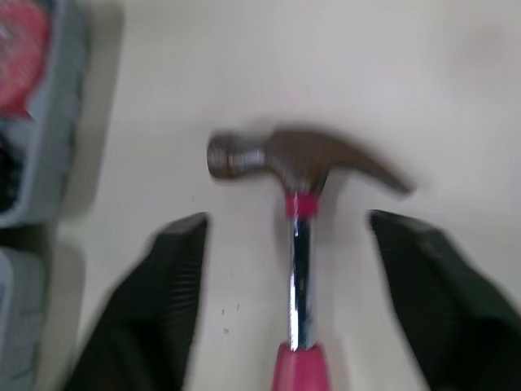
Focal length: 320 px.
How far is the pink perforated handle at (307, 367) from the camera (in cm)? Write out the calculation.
Actual size ≈ 1.7 cm
Edges: (276, 367), (326, 367)
Size in pixels = 326 - 276 = 50 px
Depth = focal length · actual size / size in pixels = 320 · 1.7 / 50 = 10.9 cm
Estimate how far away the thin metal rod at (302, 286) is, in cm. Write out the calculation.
Actual size ≈ 4.4 cm
Edges: (302, 218), (302, 349)
Size in pixels = 349 - 218 = 131 px
Depth = focal length · actual size / size in pixels = 320 · 4.4 / 131 = 10.7 cm
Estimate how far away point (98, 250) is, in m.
0.143
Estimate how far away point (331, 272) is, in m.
0.116
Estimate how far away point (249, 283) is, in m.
0.123
